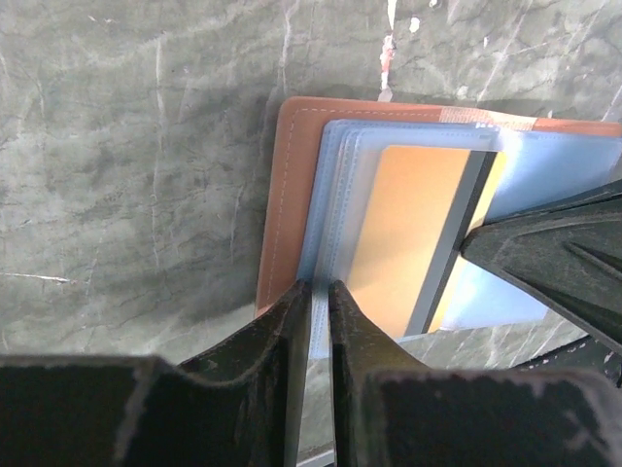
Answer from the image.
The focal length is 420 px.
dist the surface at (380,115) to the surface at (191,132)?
56 mm

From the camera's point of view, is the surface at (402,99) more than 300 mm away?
no

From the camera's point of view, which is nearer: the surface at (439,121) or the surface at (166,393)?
the surface at (166,393)

